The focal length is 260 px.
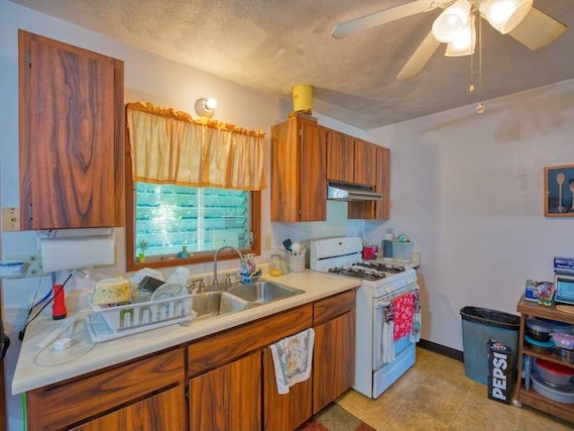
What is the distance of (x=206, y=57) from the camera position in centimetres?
171

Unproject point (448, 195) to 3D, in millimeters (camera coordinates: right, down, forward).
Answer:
(1636, -205, 2739)

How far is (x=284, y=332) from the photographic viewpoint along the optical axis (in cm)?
158

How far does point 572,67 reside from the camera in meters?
1.96

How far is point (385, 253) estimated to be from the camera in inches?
121

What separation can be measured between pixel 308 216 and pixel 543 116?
2107 millimetres

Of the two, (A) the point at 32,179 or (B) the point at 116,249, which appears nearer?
(A) the point at 32,179

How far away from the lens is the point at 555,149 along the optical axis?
2218 mm

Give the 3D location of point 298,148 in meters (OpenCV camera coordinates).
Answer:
(0.09, -0.54, 2.14)

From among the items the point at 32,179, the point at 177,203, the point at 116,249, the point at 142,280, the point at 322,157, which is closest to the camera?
the point at 32,179

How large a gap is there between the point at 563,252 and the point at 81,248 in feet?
11.0

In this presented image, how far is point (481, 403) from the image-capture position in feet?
6.88

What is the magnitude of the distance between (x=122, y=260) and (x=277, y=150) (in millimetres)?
1438

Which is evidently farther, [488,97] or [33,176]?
[488,97]

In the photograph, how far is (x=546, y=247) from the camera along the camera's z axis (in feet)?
7.38

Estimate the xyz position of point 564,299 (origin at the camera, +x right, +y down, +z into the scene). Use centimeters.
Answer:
(204, 62, 203)

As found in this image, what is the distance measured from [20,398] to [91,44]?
1934 mm

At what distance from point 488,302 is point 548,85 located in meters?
1.91

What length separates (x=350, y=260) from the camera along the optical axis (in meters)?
2.80

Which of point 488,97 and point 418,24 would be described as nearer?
point 418,24

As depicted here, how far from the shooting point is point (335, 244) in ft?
8.59

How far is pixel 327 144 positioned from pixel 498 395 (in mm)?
2413

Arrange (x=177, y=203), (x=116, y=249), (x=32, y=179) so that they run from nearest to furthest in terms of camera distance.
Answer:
(x=32, y=179)
(x=116, y=249)
(x=177, y=203)
